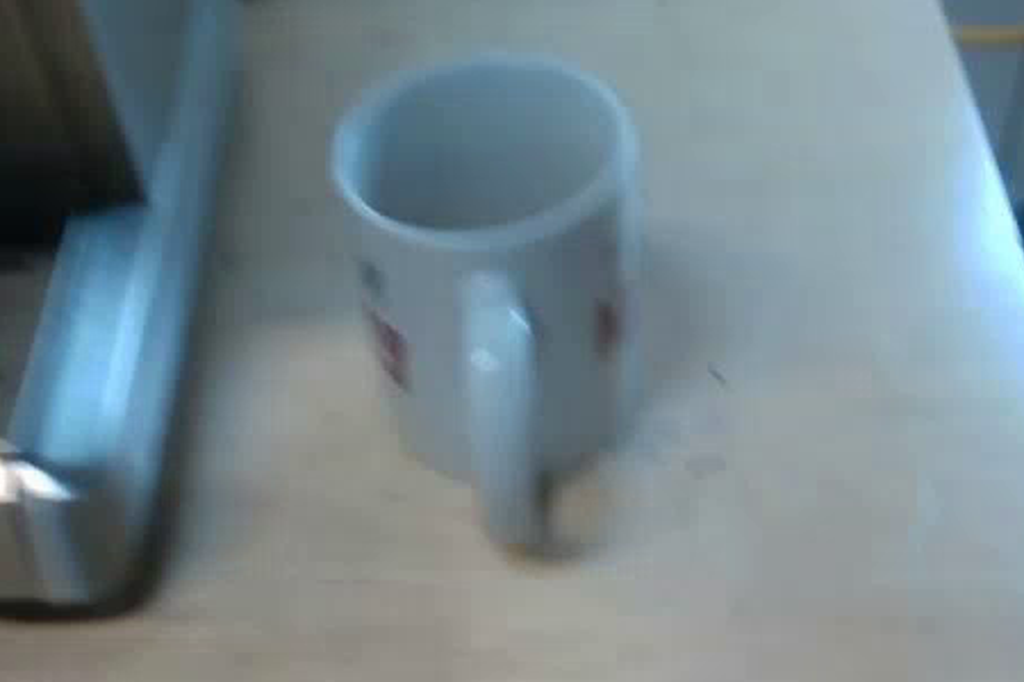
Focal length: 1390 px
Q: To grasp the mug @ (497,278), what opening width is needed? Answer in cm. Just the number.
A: 7.7
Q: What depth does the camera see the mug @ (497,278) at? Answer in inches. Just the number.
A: 14.2
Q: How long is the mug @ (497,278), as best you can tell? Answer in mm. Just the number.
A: 136
